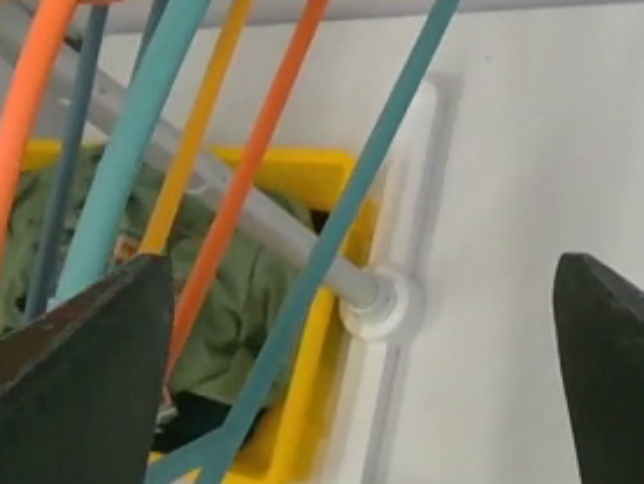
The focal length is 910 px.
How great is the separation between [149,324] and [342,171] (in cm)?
54.7

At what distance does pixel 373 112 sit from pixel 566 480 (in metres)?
0.328

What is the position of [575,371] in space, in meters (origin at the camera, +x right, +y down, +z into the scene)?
(0.038, 0.019, 0.136)

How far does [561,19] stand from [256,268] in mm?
308

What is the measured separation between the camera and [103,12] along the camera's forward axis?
0.339 metres

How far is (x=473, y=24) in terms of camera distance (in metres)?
0.737

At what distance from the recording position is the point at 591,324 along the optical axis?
126 millimetres

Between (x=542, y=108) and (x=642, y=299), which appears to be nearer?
(x=642, y=299)

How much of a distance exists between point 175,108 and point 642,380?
79.3 cm

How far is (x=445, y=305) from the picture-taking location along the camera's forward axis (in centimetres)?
66.4

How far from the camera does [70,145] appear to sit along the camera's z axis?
32.0cm

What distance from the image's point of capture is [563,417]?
0.596m

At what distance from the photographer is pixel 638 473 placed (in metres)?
0.105

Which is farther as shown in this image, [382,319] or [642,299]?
[382,319]

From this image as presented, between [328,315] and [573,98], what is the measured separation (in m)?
0.244

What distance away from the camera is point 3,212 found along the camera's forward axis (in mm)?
208

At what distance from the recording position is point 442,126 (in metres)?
0.711

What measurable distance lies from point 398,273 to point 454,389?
0.089 meters

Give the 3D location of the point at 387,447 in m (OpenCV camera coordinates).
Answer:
(0.046, 0.141, 0.647)

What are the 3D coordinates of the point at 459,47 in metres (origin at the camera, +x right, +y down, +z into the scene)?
(0.113, -0.160, 0.736)
